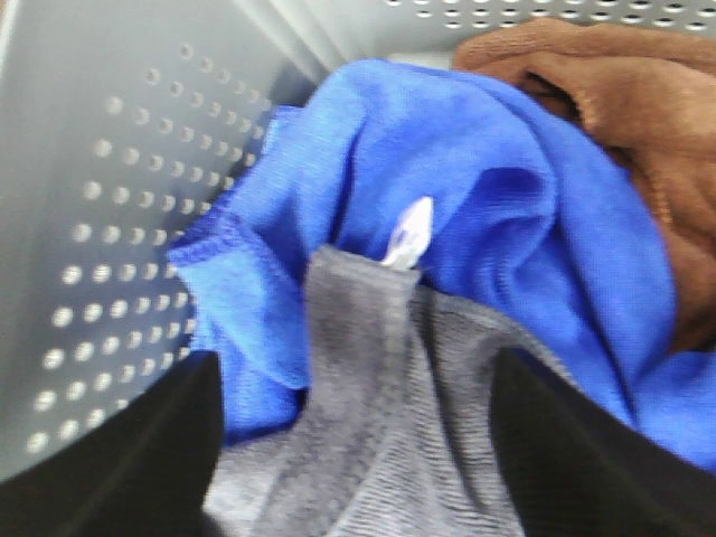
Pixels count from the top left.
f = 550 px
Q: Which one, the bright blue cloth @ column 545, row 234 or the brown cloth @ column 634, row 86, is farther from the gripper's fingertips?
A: brown cloth
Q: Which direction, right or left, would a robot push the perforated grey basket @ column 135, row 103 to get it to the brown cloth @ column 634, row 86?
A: right
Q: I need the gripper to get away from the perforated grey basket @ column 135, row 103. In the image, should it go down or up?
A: down
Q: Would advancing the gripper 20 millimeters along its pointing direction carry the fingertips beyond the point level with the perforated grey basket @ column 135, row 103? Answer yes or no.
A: no
